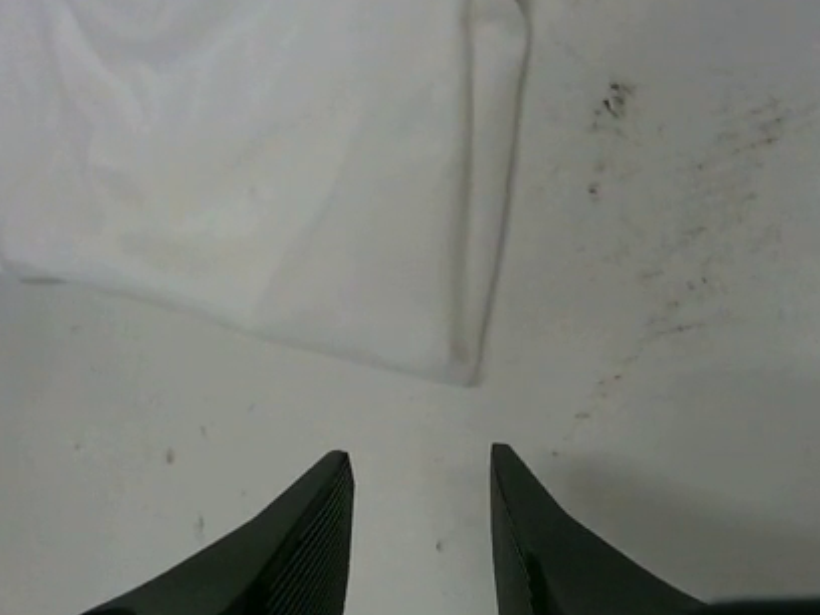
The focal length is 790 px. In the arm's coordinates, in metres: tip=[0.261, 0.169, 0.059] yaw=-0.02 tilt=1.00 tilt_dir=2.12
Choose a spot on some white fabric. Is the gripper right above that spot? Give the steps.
White fabric: at (222, 95)
Spot straight below the gripper: (545, 433)
Offset right in the picture ≈ -0.112 m
Offset up in the picture ≈ 0.095 m
Picture right, in the arm's axes = (cos(yaw), sin(yaw)) = (cos(-0.02), sin(-0.02)) = (1.000, -0.020)
Picture up, in the arm's axes = (-sin(yaw), cos(yaw)) = (0.020, 1.000)
Move = offset right × picture right + offset up × picture up = -0.112 × (1.000, -0.020) + 0.095 × (0.020, 1.000) = (-0.110, 0.097) m
New position = tip + move = (0.261, 0.169) + (-0.110, 0.097) = (0.151, 0.266) m
Distance to move = √((-0.110)² + 0.097²) = 0.147 m
Lined up (within 0.02 m)? 0.147 ≥ 0.02, so no
